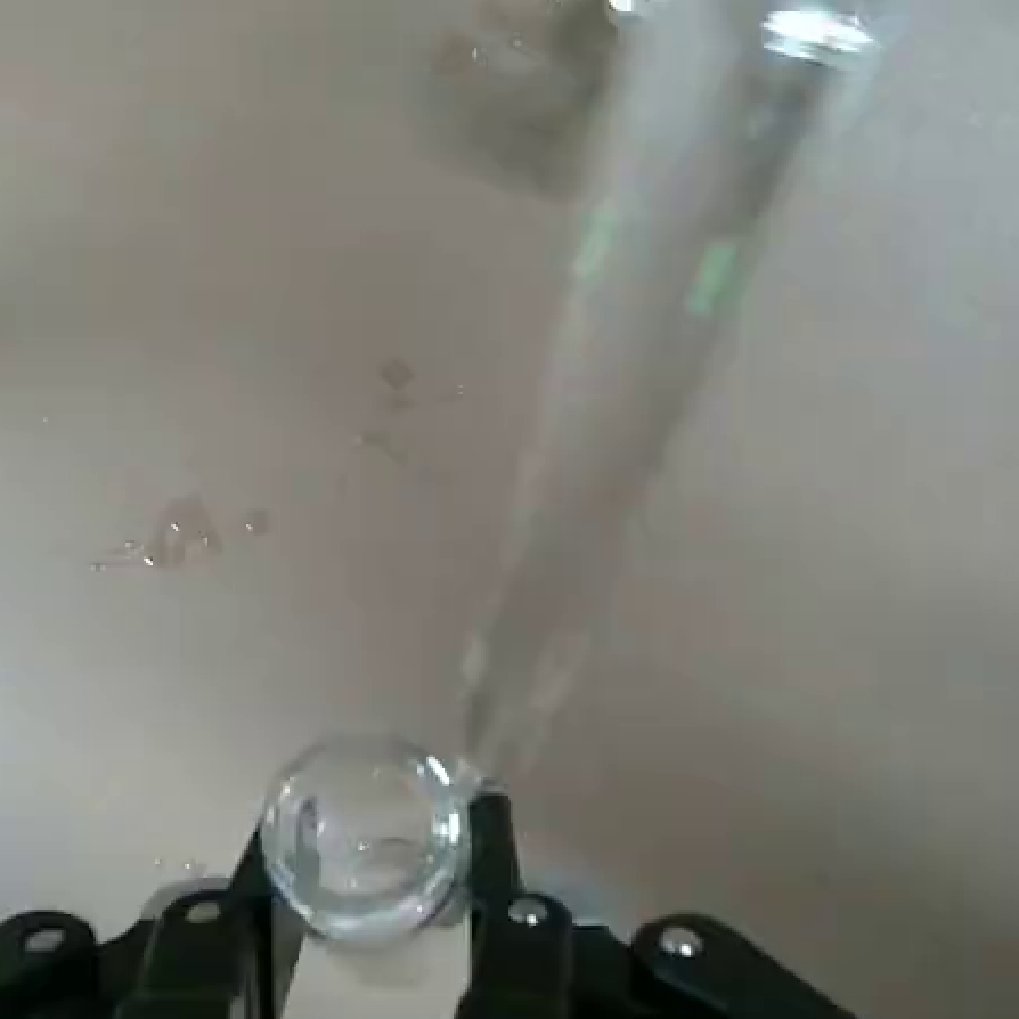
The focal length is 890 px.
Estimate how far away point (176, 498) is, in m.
0.34
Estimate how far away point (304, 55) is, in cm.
34.7
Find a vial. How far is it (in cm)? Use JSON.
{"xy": [368, 824], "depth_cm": 12.1}
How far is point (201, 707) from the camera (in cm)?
33.0
